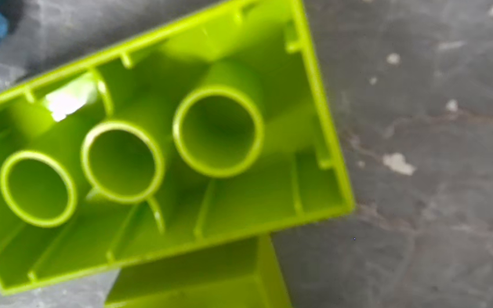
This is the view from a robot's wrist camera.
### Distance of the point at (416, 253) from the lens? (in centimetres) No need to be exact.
9 centimeters.

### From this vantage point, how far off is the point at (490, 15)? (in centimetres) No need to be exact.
7 centimeters.

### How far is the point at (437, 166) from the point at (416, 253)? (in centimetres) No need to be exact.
2 centimeters.

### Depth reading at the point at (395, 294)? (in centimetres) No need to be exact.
9 centimeters.

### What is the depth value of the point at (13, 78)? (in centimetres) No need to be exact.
8 centimeters.

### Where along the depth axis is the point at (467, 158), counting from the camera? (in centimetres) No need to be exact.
8 centimeters.

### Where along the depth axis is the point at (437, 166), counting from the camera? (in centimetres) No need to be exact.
8 centimeters.

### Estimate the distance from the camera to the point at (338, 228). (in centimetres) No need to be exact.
9 centimeters.

